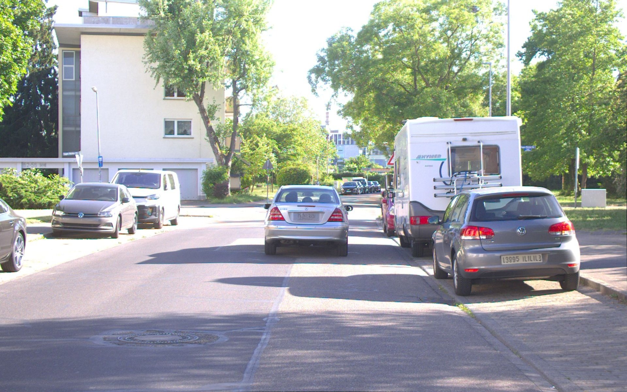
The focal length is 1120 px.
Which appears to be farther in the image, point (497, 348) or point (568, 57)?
point (568, 57)

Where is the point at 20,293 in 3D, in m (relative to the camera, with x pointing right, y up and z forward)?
(-4.08, -1.42, 15.69)

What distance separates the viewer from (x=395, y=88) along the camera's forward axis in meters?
70.4

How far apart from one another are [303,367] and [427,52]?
63.0 m

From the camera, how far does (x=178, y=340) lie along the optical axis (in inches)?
431

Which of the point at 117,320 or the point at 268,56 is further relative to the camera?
the point at 268,56

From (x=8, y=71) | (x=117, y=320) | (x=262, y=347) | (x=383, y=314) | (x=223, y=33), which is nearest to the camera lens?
(x=262, y=347)

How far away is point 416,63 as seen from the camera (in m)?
71.8

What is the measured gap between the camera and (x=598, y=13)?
2810 inches

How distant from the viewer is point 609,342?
36.4 ft

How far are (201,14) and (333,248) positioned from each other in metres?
53.7

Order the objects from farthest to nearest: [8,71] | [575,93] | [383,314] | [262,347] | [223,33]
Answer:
[223,33] → [575,93] → [8,71] → [383,314] → [262,347]

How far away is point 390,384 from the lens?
870cm

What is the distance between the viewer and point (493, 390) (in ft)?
28.2

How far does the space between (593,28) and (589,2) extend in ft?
5.81

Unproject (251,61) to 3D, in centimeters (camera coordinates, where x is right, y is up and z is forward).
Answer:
(-411, 888, 7685)

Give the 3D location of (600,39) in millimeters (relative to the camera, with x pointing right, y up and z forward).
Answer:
(18140, 9549, 70305)

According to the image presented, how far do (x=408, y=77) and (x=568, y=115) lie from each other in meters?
12.1

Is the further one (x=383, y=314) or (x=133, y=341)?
(x=383, y=314)

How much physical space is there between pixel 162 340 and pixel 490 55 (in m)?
70.4

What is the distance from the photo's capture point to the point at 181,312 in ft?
42.9

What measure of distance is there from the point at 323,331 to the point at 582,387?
141 inches

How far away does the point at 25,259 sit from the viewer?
746 inches
